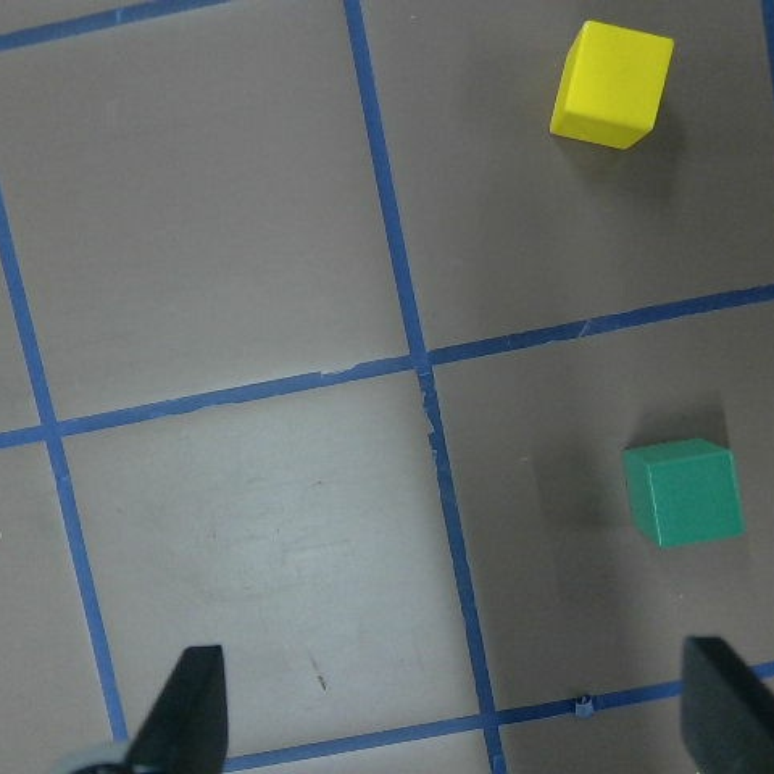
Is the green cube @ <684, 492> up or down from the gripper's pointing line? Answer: To aim directly at the green cube @ <684, 492>, the end effector must shift, in its own frame, down.
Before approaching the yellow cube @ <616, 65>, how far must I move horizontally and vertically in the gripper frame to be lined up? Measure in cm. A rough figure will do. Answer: You'd move 11 cm to the right and 20 cm up.
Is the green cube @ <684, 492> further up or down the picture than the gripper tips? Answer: The green cube @ <684, 492> is further up in the picture.
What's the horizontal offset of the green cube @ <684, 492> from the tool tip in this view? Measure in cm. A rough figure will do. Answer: Just about 15 cm to the right.
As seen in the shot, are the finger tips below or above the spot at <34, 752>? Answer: In the shot, the finger tips are above the spot at <34, 752>.
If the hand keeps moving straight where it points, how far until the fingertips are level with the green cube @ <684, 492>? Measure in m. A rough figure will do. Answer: 0.26 m ahead.
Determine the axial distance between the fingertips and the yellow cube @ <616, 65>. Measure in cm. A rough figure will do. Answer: 26 cm.
